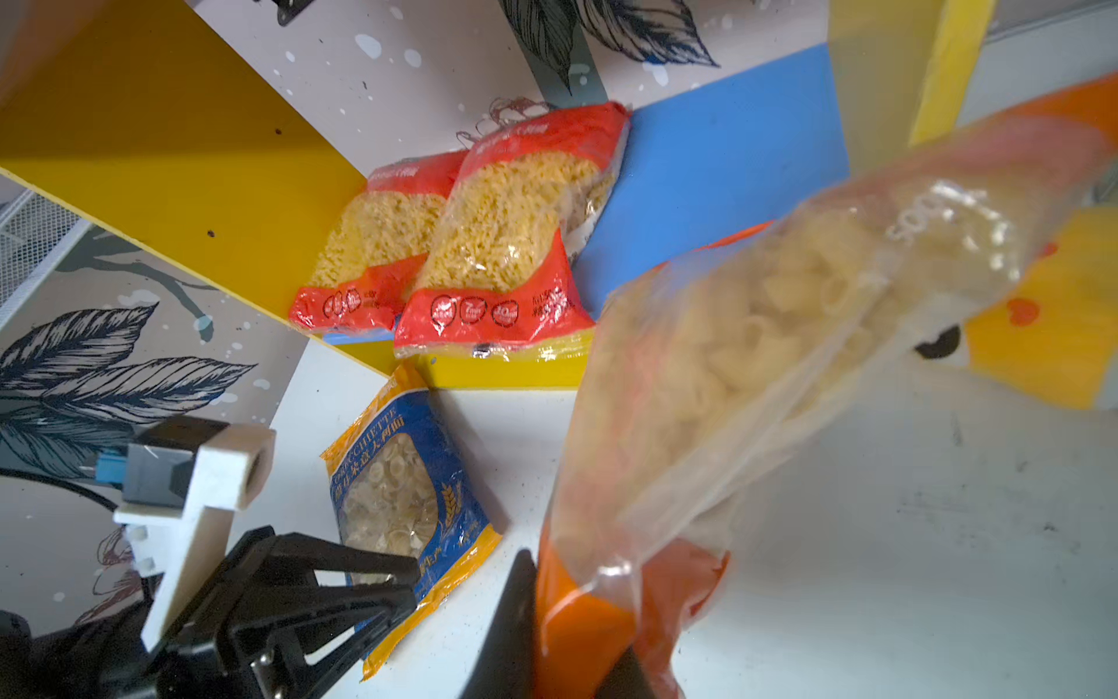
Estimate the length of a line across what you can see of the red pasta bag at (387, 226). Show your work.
Physical span ≈ 19.0 cm
Opposite edges: (336, 330), (422, 158)
Span in pixels = √((422 - 336)² + (330 - 158)²) = 192 px
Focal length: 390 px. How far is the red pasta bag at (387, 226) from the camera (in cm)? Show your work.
Distance from the camera = focal length × physical span / span in pixels = 390 × 19.0 / 192 = 38.6 cm
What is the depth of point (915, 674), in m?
0.234
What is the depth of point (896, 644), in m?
0.242
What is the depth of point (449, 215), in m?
0.328
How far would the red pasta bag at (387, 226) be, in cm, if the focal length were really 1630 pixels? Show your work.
Distance from the camera = focal length × physical span / span in pixels = 1630 × 19.0 / 192 = 161.3 cm
